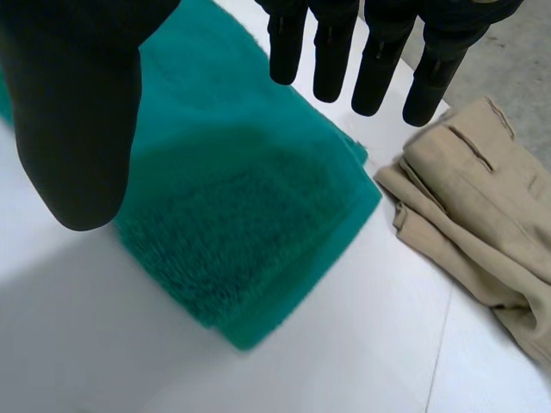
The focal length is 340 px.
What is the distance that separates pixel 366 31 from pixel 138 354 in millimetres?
600

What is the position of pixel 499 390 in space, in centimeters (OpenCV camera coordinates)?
(14.6, 12.0, 21.6)

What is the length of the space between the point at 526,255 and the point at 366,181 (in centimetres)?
12.0

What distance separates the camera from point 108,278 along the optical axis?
0.428ft

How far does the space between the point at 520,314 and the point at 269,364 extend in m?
0.188

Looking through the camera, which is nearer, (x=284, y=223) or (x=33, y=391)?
(x=33, y=391)

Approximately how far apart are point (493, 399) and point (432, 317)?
2.29 inches

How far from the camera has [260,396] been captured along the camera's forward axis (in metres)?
0.135

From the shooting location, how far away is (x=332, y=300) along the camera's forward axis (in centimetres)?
18.3

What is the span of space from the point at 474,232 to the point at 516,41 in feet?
1.448

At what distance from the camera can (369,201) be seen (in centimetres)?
24.8

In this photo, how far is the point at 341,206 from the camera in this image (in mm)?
226

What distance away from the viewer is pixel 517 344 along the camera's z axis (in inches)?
9.83

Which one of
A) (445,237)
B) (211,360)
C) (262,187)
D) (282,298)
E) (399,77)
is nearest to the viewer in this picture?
(211,360)

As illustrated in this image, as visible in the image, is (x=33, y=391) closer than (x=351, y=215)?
Yes

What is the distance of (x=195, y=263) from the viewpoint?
154 millimetres

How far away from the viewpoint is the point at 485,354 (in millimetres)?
228

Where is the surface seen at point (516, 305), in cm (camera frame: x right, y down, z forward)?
(16.7, 7.0, 23.0)

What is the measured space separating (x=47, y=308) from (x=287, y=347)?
0.097 metres

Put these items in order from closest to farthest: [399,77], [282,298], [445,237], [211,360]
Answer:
[211,360], [282,298], [445,237], [399,77]

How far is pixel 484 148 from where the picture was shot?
271 millimetres

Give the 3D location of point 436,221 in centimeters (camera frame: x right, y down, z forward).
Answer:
(11.9, 1.3, 24.5)

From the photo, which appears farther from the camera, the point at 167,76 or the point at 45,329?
the point at 167,76
